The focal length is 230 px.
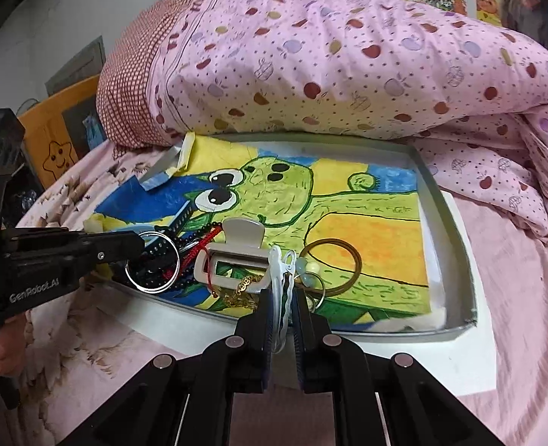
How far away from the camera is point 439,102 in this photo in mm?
165

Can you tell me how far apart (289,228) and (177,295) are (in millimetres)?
120

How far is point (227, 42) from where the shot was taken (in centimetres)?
23.0

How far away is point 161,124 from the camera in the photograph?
0.306m

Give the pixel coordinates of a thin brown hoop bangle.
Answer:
(333, 266)

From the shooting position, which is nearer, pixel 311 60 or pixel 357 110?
pixel 311 60

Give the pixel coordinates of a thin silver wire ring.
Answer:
[154,262]

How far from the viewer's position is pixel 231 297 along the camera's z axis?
15.4 centimetres

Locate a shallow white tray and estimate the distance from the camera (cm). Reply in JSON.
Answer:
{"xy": [456, 261], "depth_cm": 14.7}

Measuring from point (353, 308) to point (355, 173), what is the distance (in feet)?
0.583

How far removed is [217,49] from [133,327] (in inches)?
12.59

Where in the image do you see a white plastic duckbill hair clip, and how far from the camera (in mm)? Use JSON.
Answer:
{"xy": [281, 276], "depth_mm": 130}

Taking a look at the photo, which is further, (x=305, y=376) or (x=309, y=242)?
(x=309, y=242)

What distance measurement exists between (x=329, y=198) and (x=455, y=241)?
139mm

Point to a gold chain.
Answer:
(243,291)

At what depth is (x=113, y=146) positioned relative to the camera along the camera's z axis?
0.433 m

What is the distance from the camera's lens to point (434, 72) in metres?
0.146

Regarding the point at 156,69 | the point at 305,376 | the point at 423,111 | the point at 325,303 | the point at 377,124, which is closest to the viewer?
the point at 305,376

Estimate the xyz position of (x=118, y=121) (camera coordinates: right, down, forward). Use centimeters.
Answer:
(-30.2, -20.2, 35.0)

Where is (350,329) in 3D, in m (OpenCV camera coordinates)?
(0.042, 0.057, 0.113)

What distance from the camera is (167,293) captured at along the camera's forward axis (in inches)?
6.98

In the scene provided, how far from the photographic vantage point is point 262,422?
0.105 m
